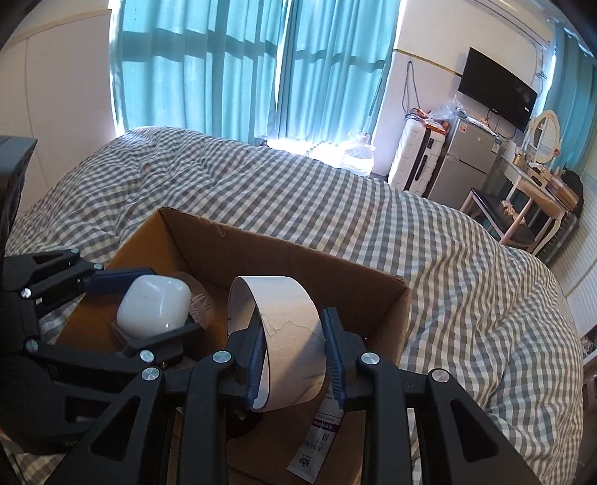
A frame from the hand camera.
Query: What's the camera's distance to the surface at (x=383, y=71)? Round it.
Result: 1.5 meters
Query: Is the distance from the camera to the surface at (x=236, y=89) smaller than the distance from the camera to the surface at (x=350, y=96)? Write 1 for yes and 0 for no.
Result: 1
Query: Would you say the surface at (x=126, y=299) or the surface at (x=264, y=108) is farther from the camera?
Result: the surface at (x=264, y=108)
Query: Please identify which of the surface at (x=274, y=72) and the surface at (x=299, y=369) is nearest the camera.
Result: the surface at (x=299, y=369)
